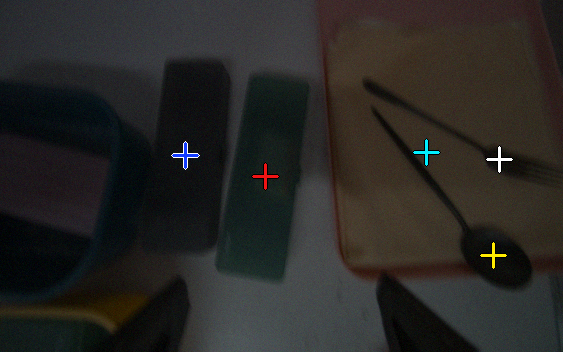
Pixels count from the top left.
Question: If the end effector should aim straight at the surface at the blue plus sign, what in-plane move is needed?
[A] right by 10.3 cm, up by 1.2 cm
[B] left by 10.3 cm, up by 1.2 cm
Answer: B

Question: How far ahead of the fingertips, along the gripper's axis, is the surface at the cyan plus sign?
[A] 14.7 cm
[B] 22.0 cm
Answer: A

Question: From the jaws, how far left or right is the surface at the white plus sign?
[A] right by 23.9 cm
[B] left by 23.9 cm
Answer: A

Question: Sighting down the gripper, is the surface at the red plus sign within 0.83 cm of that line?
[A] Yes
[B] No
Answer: B

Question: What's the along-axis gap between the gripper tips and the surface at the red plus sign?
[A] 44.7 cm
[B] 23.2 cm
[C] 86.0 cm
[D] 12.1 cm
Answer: D

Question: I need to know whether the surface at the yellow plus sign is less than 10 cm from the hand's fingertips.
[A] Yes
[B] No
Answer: B

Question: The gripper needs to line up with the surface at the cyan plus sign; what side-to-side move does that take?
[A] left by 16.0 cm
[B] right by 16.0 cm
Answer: B

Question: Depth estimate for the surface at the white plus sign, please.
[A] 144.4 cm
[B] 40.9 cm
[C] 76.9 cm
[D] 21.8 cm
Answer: D

